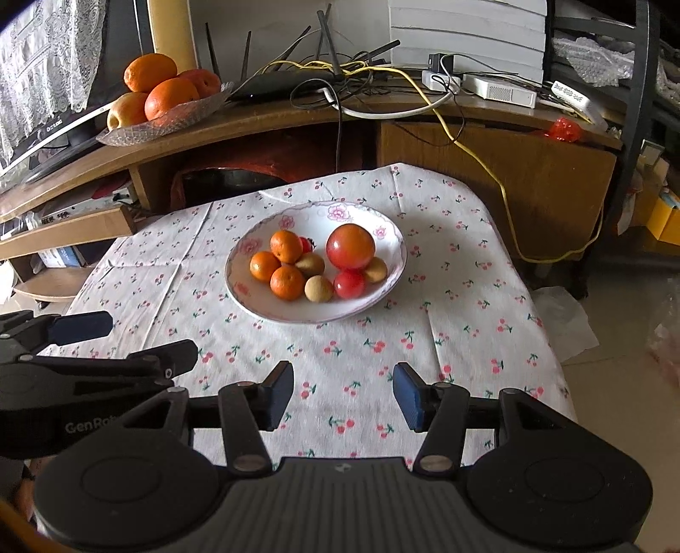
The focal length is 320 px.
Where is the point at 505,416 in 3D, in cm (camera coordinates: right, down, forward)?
(4.3, 3.2, 7.1)

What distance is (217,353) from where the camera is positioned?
27.8 cm

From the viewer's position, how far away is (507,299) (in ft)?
0.926

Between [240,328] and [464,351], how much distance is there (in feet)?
0.683

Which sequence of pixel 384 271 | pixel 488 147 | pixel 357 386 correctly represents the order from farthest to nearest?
pixel 488 147 → pixel 384 271 → pixel 357 386

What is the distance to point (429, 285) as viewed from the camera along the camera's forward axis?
1.009 feet

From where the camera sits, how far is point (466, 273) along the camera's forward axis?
314 millimetres

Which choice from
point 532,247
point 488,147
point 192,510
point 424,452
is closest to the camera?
point 192,510

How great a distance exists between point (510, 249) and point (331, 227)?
328 millimetres

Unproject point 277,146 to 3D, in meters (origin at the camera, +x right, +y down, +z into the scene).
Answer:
(-0.110, -0.254, 0.492)

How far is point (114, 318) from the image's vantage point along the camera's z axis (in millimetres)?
316

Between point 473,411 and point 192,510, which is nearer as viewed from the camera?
point 192,510

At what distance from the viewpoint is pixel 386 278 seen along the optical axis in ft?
0.966

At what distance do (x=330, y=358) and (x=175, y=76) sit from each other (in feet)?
1.673

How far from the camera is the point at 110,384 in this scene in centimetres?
9.4

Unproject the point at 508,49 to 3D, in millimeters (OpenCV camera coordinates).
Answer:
(395, -584, 505)

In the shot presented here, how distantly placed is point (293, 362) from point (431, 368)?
11.5 centimetres

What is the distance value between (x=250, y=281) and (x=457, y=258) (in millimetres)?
220

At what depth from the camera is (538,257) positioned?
503 mm

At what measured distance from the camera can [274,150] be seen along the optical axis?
1.590 feet

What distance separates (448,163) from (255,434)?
457mm

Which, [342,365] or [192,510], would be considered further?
[342,365]
